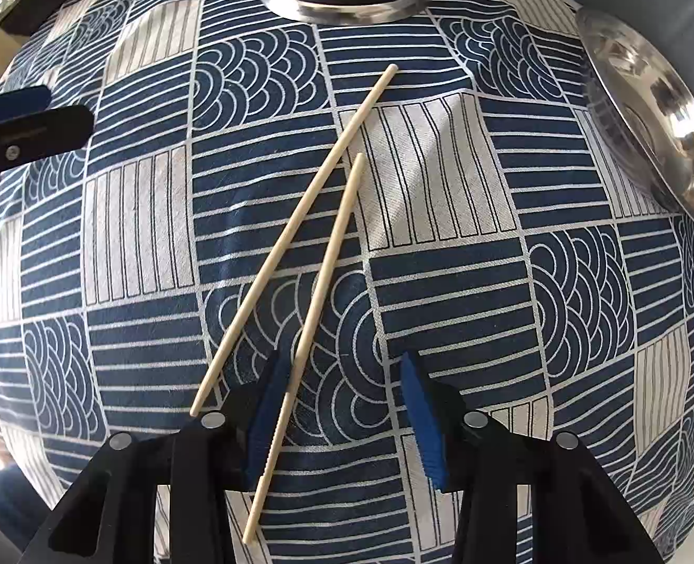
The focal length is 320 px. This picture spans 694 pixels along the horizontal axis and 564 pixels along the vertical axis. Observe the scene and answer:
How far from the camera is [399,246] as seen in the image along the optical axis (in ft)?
0.429

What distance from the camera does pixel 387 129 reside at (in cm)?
13.6

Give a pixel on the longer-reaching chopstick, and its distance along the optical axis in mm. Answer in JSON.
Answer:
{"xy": [290, 229], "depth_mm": 129}

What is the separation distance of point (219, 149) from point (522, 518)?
24.5 centimetres

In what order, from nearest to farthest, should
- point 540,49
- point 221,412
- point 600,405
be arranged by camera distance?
point 221,412
point 600,405
point 540,49

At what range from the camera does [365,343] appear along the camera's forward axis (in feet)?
0.417

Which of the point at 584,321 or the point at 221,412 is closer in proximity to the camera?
the point at 221,412

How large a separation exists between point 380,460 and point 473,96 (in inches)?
7.00

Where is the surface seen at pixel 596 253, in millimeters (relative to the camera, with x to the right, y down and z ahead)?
(131, -15, 132)

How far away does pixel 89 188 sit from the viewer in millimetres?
134

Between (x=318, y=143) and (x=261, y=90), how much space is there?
46 millimetres

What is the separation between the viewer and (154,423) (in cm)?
12.3

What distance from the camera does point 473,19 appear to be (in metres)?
0.146

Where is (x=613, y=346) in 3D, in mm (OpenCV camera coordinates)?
(144, 35, 127)

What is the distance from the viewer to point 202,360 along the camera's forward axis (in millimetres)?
126

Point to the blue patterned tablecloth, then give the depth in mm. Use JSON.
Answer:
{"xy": [140, 223], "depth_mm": 132}

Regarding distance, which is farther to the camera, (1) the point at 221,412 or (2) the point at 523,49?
(2) the point at 523,49

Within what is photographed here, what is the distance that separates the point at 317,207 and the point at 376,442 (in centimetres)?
10.2

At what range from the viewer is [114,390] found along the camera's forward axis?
124 mm
